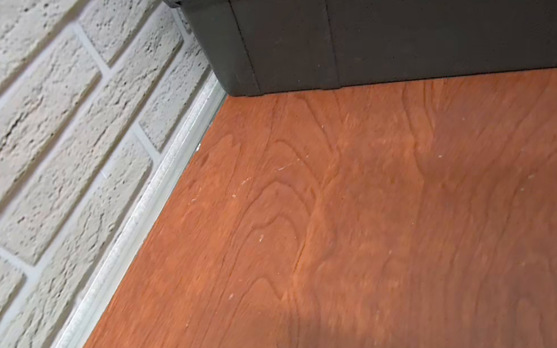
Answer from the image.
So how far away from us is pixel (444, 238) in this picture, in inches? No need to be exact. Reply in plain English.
Pixel (444, 238) has a depth from the camera of 9 inches.
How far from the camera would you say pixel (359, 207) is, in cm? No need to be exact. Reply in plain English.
The z-distance from the camera to pixel (359, 207) is 25 centimeters.
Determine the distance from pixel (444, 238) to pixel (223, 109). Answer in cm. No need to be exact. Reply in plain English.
The vector from pixel (444, 238) to pixel (223, 109) has a length of 22 centimeters.
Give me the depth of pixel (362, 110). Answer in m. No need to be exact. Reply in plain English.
In camera coordinates, pixel (362, 110) has a depth of 0.31 meters.
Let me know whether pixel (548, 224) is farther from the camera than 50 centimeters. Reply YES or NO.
NO
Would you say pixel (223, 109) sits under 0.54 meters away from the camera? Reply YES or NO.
YES
